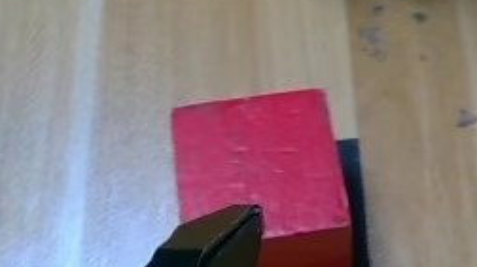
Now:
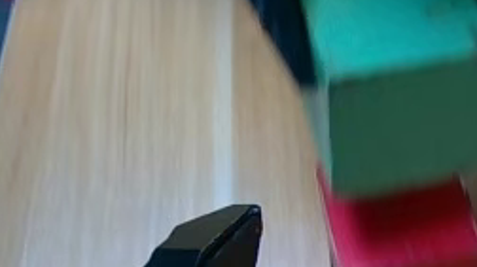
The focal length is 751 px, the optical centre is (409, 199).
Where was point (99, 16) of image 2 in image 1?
out of view
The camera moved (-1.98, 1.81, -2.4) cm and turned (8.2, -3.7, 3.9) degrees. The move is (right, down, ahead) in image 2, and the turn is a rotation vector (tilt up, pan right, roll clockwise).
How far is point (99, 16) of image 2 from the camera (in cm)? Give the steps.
Match in image 1: out of view, so can't triangulate
Estimated depth: about 28.2 cm
